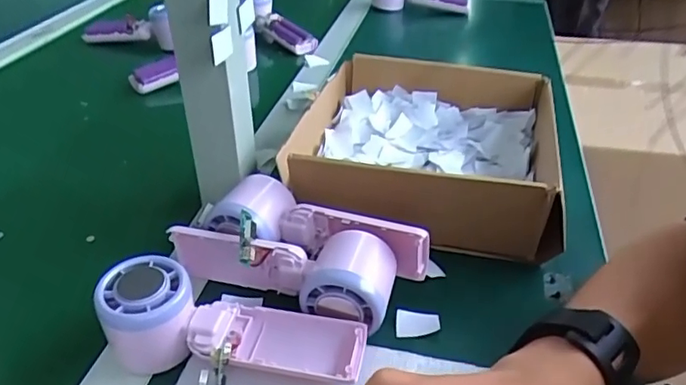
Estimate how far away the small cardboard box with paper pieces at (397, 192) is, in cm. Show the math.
Opposite edges: (276, 157), (564, 201)
Physical size: about 27.2 cm
Size in the image = sqrt((564 - 276)^2 + (201 - 157)^2) = 291 px
Focal length: about 550 px
Depth = focal length * physical size / size in the image = 550 * 27.2 / 291 = 51.4 cm
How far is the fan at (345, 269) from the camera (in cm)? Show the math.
Opposite edges: (279, 232), (428, 264)
Physical size: about 10.5 cm
Size in the image = sqrt((428 - 279)^2 + (264 - 232)^2) = 152 px
Depth = focal length * physical size / size in the image = 550 * 10.5 / 152 = 38.0 cm
